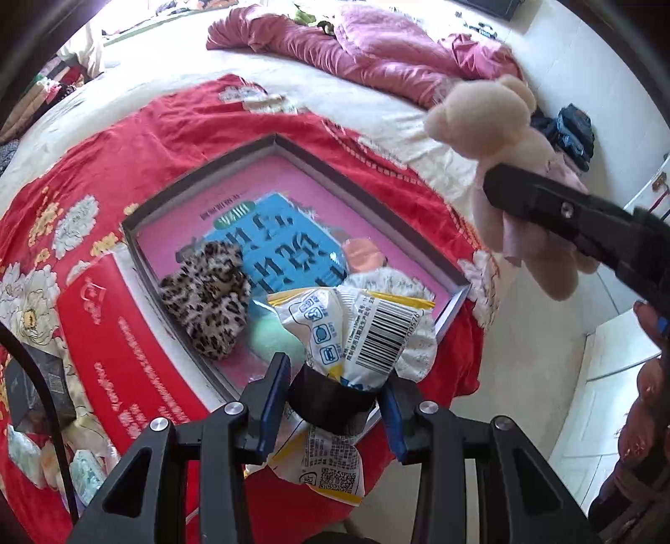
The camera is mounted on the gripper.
The z-distance from the camera to the surface at (451, 421) is 6.6 cm.
The z-distance from the camera to the snack packet at pixel (356, 334) is 9.3 cm.
The z-distance from the camera to the surface at (150, 127) is 31.1 cm.
The z-distance from the camera to the box at pixel (201, 184) is 25.6 cm.
